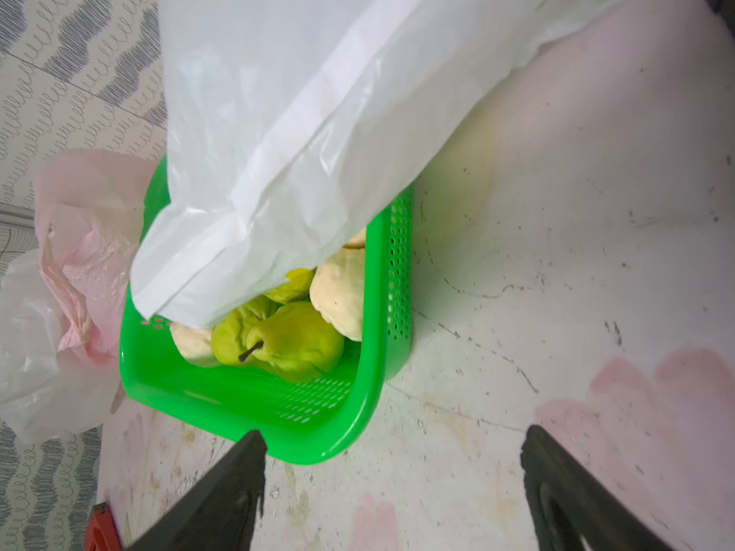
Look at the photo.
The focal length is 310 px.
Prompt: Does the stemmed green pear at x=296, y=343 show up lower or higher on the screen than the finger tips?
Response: Higher.

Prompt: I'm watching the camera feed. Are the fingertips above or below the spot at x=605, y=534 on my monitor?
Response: Above.

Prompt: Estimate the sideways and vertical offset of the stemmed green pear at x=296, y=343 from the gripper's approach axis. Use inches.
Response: Left: 2.9 in / down: 2.7 in.

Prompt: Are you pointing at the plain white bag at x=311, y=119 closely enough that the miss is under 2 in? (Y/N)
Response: N.

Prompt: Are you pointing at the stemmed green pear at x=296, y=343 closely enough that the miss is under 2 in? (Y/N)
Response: N.

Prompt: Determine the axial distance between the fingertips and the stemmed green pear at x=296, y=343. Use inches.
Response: 5.1 in.

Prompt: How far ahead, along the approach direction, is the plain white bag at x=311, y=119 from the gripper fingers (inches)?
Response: 2.3 in.

